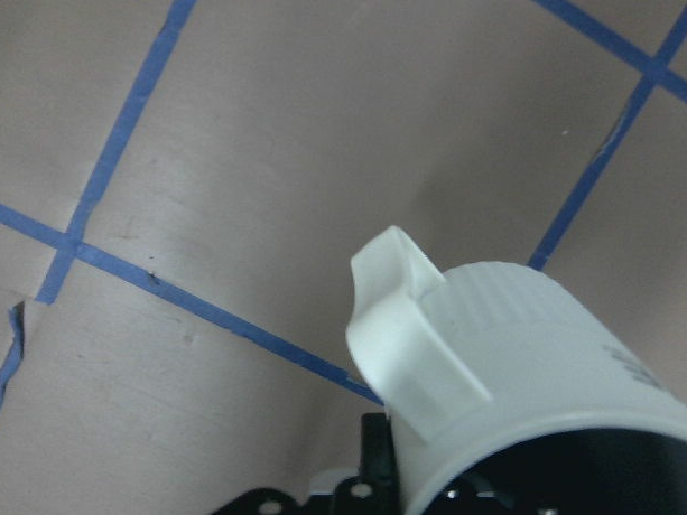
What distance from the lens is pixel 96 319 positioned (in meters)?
0.301

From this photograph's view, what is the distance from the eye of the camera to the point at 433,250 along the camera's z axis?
0.995 ft

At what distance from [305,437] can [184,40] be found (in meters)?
0.238

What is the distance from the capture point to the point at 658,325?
1.051 ft

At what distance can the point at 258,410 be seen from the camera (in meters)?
0.316

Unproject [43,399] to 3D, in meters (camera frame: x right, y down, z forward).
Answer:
(-0.178, 0.084, 0.308)

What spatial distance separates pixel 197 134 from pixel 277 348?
0.130m

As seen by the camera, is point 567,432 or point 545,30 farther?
point 545,30

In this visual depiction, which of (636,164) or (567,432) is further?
(636,164)

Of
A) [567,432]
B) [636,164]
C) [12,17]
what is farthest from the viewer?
[636,164]

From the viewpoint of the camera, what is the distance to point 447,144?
292mm

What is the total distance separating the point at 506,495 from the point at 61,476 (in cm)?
28.0

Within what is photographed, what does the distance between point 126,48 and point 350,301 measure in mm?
182

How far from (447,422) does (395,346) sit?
0.069ft

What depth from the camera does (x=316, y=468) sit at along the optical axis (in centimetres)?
32.6

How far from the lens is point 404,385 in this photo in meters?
0.123

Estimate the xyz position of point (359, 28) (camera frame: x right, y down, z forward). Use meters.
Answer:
(0.008, -0.122, 0.278)

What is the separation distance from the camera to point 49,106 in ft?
0.910

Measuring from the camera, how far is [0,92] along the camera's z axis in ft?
0.901

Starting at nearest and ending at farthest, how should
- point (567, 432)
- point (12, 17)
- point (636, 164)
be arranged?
point (567, 432) → point (12, 17) → point (636, 164)

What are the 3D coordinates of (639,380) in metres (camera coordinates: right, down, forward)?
(0.069, 0.029, 0.120)

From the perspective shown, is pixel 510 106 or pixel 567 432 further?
pixel 510 106

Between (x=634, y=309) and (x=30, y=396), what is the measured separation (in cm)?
36.7
